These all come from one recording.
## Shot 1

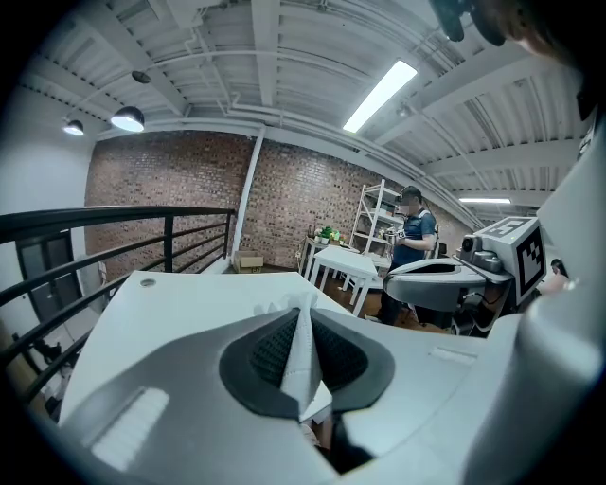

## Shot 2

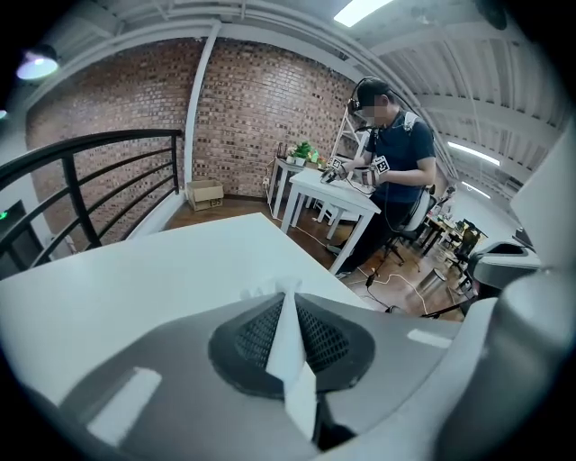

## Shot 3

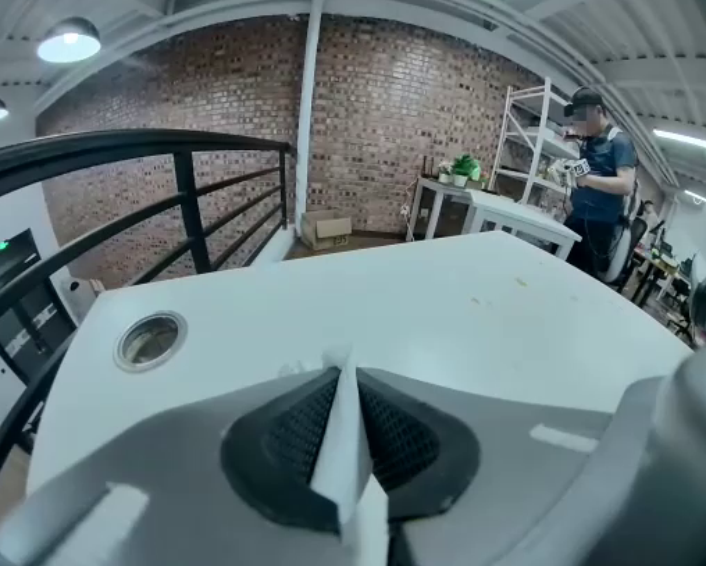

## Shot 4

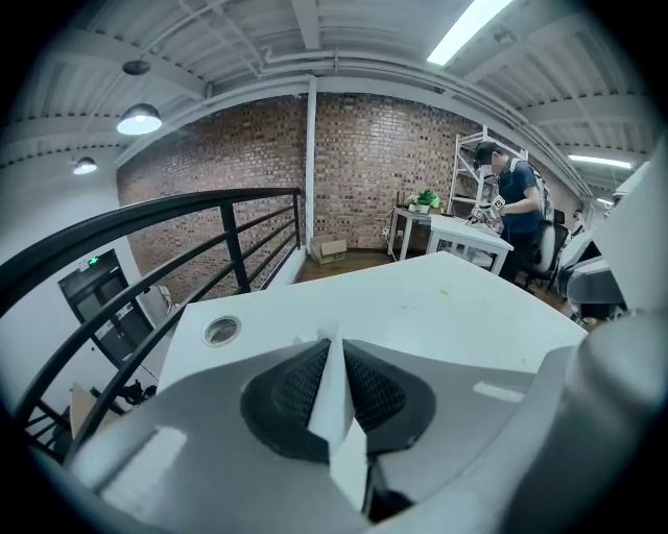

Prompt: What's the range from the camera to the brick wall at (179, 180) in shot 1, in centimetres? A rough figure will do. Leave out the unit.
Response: 206

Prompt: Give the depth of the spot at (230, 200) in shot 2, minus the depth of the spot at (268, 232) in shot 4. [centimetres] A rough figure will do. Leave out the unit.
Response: -34

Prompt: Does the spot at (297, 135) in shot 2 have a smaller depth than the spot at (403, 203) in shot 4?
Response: yes

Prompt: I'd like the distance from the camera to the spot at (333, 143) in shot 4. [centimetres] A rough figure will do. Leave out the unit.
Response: 179

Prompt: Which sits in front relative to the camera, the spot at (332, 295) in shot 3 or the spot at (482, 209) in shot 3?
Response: spot at (332, 295) in shot 3

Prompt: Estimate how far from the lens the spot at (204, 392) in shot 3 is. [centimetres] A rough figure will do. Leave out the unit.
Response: 10

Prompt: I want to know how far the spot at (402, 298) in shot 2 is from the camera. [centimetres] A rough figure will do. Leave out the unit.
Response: 110

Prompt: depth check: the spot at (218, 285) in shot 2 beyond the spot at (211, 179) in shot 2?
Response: no

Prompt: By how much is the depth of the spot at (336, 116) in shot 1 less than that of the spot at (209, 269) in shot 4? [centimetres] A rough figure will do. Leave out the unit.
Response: 76

